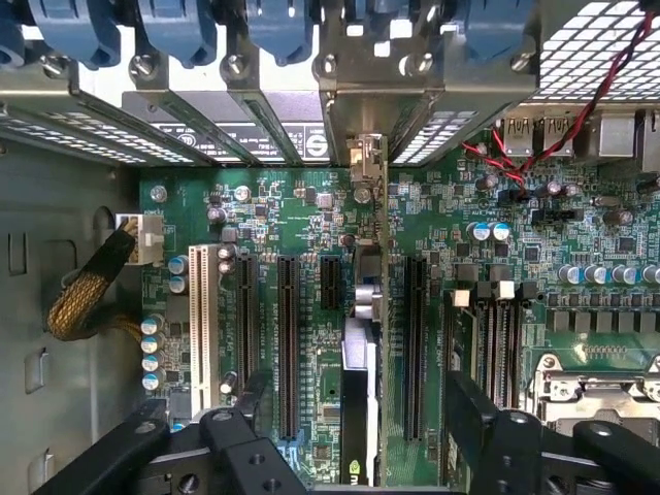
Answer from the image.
Question: Where in the image can you see the processor socket?
Answer: column 592, row 382

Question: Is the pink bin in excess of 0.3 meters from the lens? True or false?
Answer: I can't answer that: there isn't a pink bin in the photo.

Question: From where this photo was taken, how far away is the surface at column 625, row 464? Tell me briefly.
Answer: 0.083 meters or so.

Question: Can you see the gpu? True or false?
Answer: True.

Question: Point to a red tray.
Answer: No red tray in view, so I can't say.

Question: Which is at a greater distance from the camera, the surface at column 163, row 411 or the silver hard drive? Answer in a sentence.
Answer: I don't see the silver hard drive anywhere in the frame.

Question: Of the two, the motherboard @ column 279, row 206 and the surface at column 167, row 71, which one is farther back? Answer in a sentence.
Answer: The motherboard @ column 279, row 206 lies farther out.

